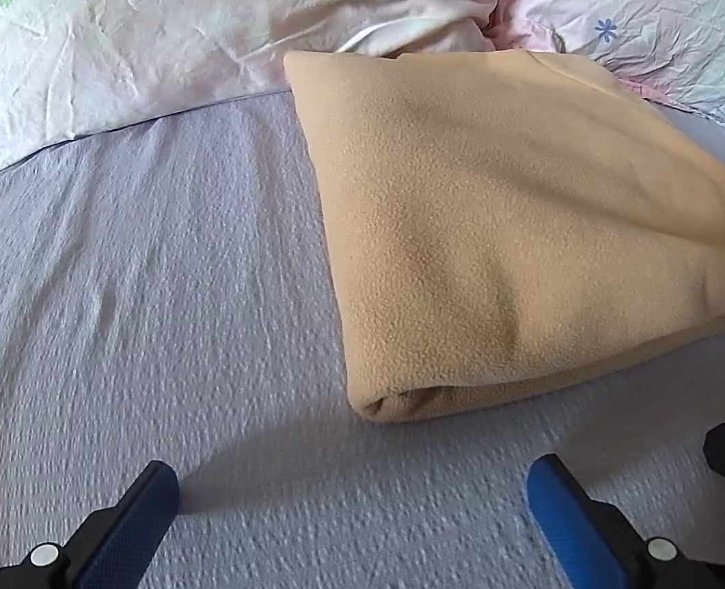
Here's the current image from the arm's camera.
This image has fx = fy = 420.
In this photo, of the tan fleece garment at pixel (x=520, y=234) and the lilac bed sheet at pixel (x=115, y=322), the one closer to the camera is the tan fleece garment.
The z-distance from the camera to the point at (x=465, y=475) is 12.5 centimeters.
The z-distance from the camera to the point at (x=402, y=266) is 12.7 centimeters.
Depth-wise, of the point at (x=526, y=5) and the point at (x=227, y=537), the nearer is the point at (x=227, y=537).
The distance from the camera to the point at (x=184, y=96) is 28.2 centimeters.
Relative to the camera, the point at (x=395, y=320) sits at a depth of 11.7 centimeters.
